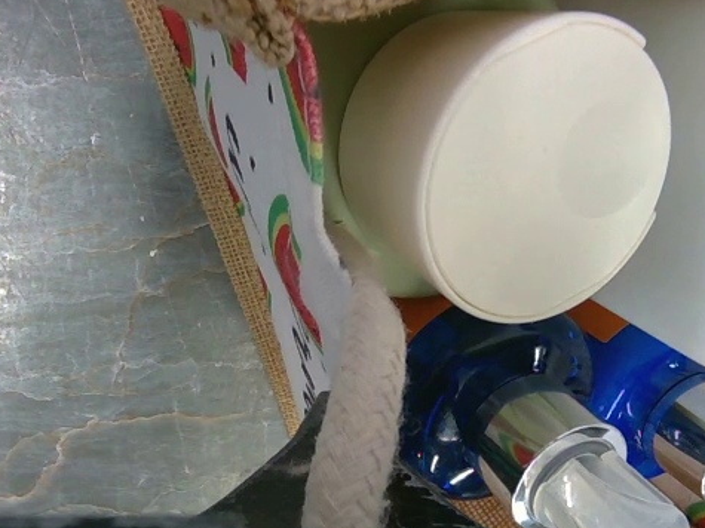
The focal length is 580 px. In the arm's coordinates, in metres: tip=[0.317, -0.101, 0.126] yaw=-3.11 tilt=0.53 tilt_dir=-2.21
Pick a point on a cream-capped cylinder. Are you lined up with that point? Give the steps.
Cream-capped cylinder: pixel (506, 135)
Going straight down, the gripper lands at: (251, 269)
Gap right in the image ~ 0.009 m
Gap up in the image ~ 0.073 m
Image right, in the arm's axes = (cos(yaw), sin(yaw)) = (cos(-3.11), sin(-3.11)) = (-1.000, -0.032)
Image up, in the arm's axes = (-sin(yaw), cos(yaw)) = (0.032, -1.000)
Move = gap right * image right + gap up * image up = 0.009 * (-1.000, -0.032) + 0.073 * (0.032, -1.000) = (-0.007, -0.073) m
Goal = tip + move = (0.317, -0.101) + (-0.007, -0.073) = (0.310, -0.174) m
Distance to move = sqrt((-0.007)**2 + (-0.073)**2) = 0.073 m
Lined up (within 0.02 m)? 0.073 >= 0.02, so no
